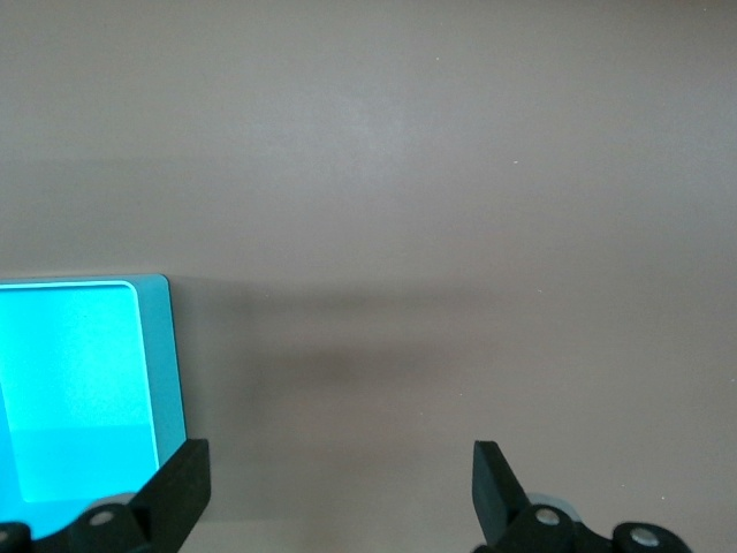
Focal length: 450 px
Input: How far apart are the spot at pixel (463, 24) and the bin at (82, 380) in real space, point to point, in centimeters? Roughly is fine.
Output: around 64 cm
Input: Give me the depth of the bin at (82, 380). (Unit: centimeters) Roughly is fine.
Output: around 57 cm
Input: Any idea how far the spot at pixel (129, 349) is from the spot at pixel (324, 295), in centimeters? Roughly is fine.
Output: around 26 cm
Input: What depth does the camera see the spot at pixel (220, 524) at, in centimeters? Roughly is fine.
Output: around 61 cm
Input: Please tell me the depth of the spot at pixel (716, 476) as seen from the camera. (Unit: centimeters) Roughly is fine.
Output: around 63 cm
